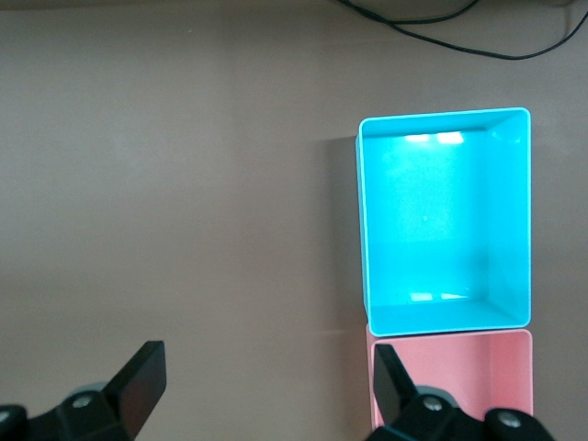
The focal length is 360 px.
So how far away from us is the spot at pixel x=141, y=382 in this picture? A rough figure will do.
Around 13 cm
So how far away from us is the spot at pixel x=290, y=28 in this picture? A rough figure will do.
Around 58 cm
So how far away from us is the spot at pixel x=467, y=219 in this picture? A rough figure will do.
Around 60 cm
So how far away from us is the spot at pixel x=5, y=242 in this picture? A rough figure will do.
Around 62 cm
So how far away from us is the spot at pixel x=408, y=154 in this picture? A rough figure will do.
Around 60 cm
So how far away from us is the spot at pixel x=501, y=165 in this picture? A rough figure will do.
Around 56 cm
